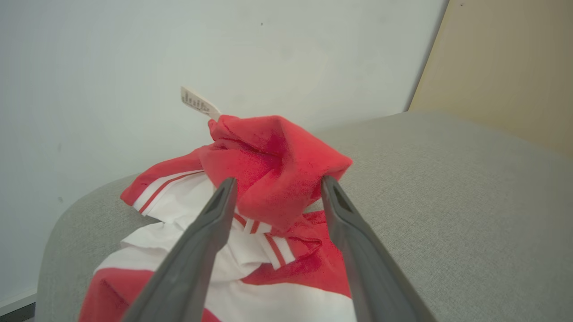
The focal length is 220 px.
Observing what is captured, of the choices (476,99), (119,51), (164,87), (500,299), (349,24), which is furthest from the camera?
(476,99)

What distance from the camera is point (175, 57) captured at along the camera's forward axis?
0.351m

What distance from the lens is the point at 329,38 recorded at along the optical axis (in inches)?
19.54

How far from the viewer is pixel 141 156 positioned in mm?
401

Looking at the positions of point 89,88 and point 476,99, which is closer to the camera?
point 89,88

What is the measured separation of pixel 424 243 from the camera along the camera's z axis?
21.9cm

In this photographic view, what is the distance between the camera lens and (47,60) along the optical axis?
264 mm

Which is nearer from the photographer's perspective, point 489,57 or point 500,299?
point 500,299

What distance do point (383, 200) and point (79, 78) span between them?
0.444 meters

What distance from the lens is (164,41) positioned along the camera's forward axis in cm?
33.2

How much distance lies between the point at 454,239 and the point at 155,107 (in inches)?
18.36

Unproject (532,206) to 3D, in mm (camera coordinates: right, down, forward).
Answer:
(334, 39, 285)

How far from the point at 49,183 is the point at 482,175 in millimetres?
694

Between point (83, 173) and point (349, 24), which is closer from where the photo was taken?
point (83, 173)

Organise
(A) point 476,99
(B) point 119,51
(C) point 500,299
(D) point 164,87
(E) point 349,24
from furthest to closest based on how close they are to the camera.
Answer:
(A) point 476,99 → (E) point 349,24 → (D) point 164,87 → (B) point 119,51 → (C) point 500,299

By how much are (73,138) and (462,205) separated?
22.16 inches

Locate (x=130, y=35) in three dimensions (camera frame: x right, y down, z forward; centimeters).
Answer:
(-22.5, -20.5, 30.4)

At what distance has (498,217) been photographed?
263mm

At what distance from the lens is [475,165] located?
370mm

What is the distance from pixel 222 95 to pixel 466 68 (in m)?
0.721

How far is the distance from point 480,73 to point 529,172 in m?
0.426

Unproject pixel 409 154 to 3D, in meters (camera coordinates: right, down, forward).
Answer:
(0.218, -0.043, 0.391)

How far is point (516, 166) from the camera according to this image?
37.4 cm
